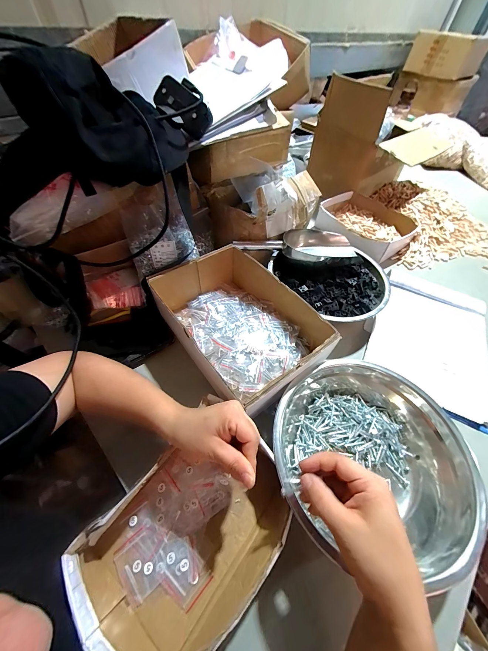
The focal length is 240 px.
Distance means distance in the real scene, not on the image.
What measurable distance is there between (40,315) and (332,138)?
0.874m

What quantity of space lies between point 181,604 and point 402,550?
24.7cm

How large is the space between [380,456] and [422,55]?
1617 millimetres

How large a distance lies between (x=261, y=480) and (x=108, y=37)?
31.71 inches

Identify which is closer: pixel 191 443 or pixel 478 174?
pixel 191 443

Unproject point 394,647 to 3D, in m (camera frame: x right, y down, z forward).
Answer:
(0.106, 0.228, 0.167)

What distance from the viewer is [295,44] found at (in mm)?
568

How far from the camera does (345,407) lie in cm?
38.5

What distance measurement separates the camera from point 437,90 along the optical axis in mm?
1083

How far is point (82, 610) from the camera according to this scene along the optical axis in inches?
8.75

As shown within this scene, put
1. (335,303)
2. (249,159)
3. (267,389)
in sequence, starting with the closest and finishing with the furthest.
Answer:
1. (267,389)
2. (335,303)
3. (249,159)

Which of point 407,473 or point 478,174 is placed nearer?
point 407,473

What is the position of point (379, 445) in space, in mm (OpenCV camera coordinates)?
(205, 181, 357)

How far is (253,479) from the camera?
23.8cm

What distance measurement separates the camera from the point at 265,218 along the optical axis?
473 mm

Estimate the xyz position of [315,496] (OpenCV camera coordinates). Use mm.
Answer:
(67, 159, 221)

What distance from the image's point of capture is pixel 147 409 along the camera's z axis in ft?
0.951

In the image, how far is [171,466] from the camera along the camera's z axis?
13.04 inches

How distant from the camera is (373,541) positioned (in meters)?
0.188

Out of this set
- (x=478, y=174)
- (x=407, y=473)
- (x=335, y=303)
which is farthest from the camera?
(x=478, y=174)

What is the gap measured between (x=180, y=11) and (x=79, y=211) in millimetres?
512

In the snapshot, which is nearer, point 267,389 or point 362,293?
point 267,389

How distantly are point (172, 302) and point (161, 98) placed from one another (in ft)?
1.099
